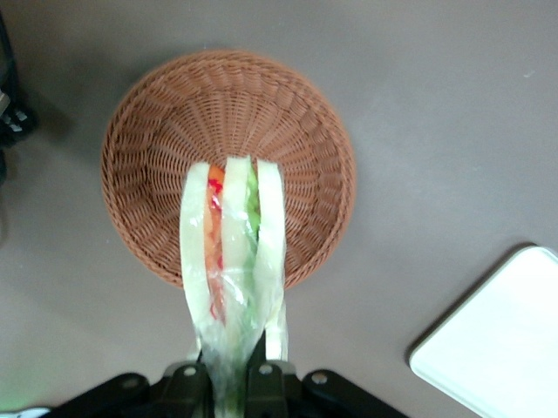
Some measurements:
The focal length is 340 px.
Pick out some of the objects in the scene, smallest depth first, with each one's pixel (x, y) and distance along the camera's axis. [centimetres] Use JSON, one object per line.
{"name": "brown wicker basket", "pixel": [211, 107], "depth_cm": 40.0}
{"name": "white rectangular tray", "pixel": [496, 354], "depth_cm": 52.6}

